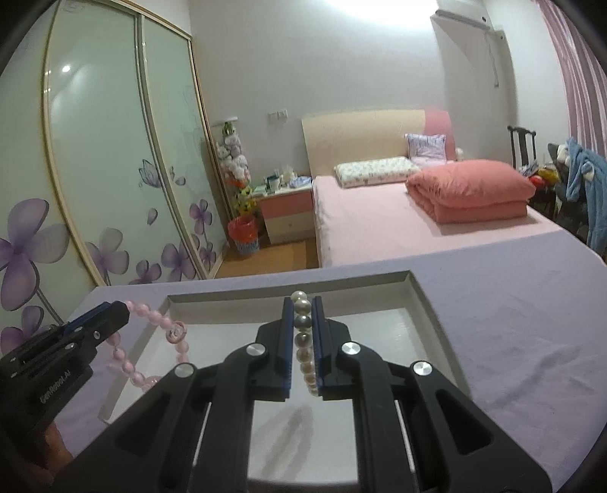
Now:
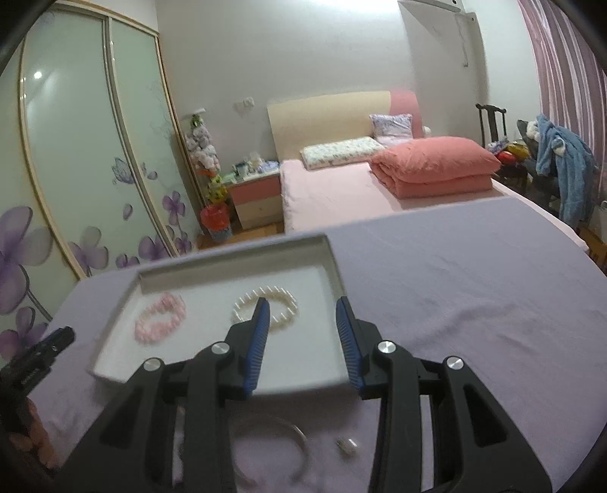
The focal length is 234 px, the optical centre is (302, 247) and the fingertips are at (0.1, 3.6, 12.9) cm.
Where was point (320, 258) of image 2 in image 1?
[400, 297]
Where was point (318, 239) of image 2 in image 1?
[398, 277]
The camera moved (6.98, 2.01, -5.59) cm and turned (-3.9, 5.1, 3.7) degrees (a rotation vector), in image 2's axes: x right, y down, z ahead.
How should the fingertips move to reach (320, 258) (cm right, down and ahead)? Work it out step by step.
In image 1: (400, 297)
Lens distortion: too large to triangulate
Depth by eye ~ 31.7 cm
Right of the camera = (x - centre x) * depth / focal length = (320 - 302) * 31.7 / 234 = 2.4 cm
Down from the camera = (y - centre y) * depth / focal length = (258 - 247) * 31.7 / 234 = 1.5 cm
Offset = (right, down, depth) - fingertips = (2.4, 1.5, 31.7) - (0.1, 3.6, 12.9) = (2.3, -2.1, 18.8) cm
Between the fingers? no
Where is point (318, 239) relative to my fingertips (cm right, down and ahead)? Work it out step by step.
In image 1: (398, 277)
Lens distortion: too large to triangulate
Depth by eye ~ 32.0 cm
Right of the camera = (x - centre x) * depth / focal length = (318 - 302) * 32.0 / 234 = 2.2 cm
Down from the camera = (y - centre y) * depth / focal length = (239 - 247) * 32.0 / 234 = -1.1 cm
Offset = (right, down, depth) - fingertips = (2.2, -1.1, 32.0) - (0.1, 3.6, 12.9) = (2.1, -4.7, 19.1) cm
Between the fingers? no
